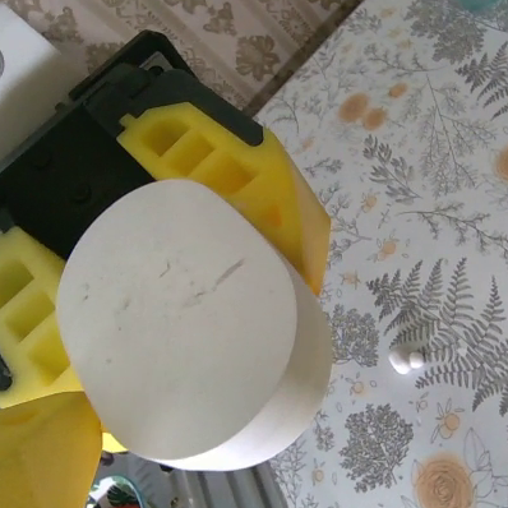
**Question:** To point the jaws dead-on at the case located at (181,326), how much should they move horizontally and vertically in the tool frame?
a: 2.6 centimeters right, 1.8 centimeters up
b: 2.6 centimeters left, 1.8 centimeters up
**Answer:** b

**Question:** Tell me how far into the scene the case located at (181,326) sits, measured from the camera.
a: 15.7 centimeters
b: 8.8 centimeters
c: 27.8 centimeters
**Answer:** b

